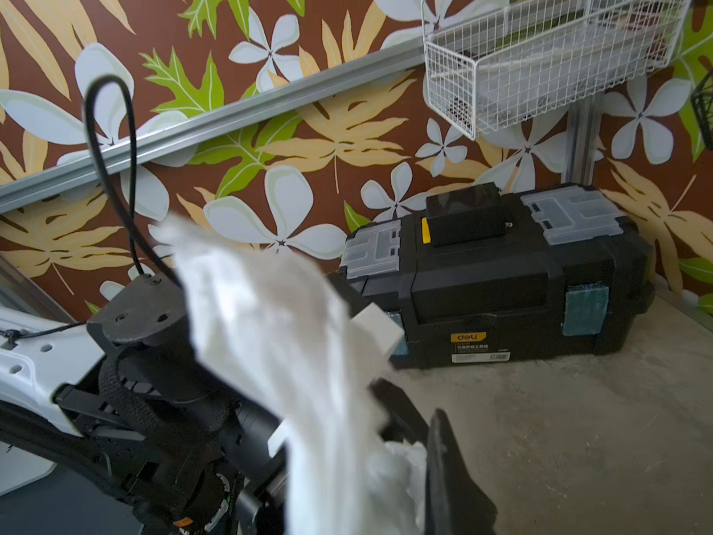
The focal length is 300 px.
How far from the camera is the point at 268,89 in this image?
1.460ft

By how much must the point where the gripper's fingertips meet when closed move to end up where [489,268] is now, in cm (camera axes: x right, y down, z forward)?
(16.7, -5.0, 28.4)

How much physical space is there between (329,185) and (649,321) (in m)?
0.55

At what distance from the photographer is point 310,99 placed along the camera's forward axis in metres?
0.43

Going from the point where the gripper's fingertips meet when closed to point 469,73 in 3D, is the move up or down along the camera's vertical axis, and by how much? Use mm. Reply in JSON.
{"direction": "up", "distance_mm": 255}

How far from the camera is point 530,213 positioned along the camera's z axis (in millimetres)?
426

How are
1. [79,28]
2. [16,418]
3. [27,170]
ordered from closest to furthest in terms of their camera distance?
[16,418]
[79,28]
[27,170]

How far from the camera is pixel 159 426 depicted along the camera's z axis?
0.20m

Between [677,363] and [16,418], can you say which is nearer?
[16,418]

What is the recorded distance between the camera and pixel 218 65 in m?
0.42

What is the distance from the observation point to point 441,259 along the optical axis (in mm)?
412

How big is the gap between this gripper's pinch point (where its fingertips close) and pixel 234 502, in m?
0.46

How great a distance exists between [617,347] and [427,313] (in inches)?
10.88

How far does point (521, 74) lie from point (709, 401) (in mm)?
431

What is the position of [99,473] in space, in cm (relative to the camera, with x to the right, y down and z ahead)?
(-25.7, 19.2, 31.1)

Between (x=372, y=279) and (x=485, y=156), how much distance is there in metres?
0.34

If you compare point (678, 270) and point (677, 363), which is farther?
point (678, 270)

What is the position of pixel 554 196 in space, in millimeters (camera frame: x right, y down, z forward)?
(296, -99, 436)

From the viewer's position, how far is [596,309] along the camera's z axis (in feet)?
1.19

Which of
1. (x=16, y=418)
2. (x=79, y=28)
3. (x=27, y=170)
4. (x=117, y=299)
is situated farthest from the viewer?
(x=27, y=170)

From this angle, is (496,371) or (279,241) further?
(279,241)

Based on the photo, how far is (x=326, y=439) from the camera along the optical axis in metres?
0.08

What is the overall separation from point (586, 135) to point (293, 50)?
528 mm

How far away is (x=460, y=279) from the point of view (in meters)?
0.39

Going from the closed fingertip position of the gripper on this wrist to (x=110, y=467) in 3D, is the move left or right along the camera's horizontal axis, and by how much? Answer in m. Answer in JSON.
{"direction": "left", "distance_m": 0.251}

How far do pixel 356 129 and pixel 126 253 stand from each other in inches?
17.56

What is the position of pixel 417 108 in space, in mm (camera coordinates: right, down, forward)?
(103, -248, 497)
